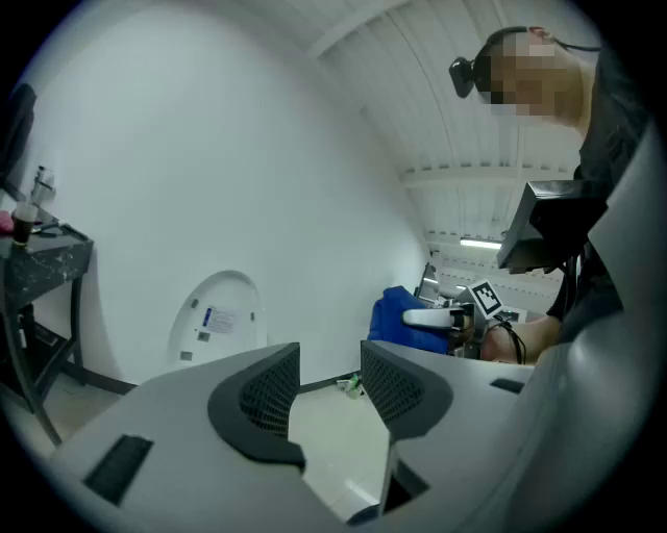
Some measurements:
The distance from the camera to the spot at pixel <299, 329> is 108.2 cm.
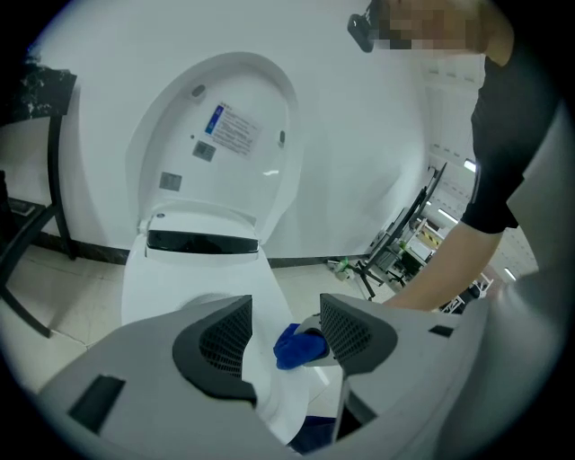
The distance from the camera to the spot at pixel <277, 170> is 41.1 cm.
